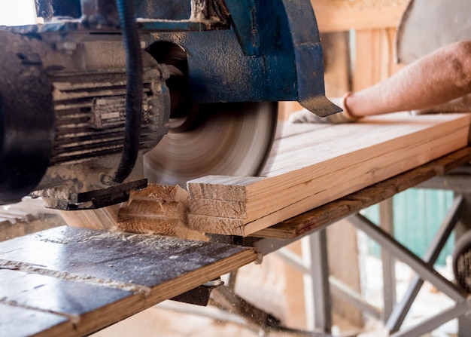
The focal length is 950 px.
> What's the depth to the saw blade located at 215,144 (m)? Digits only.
2.04
